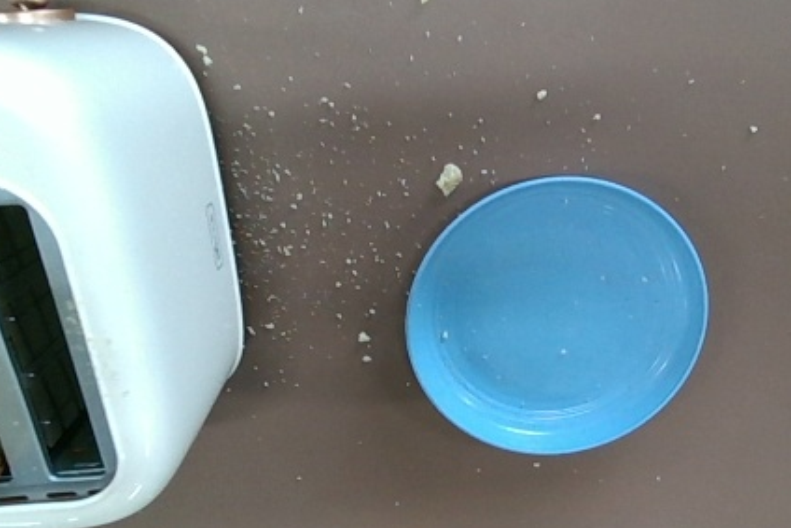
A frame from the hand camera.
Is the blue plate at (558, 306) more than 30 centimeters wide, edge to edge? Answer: no
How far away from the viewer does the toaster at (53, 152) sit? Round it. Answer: 27 centimeters
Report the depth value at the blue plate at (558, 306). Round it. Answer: 49 centimeters
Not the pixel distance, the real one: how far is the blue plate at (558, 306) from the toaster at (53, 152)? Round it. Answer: 31 centimeters
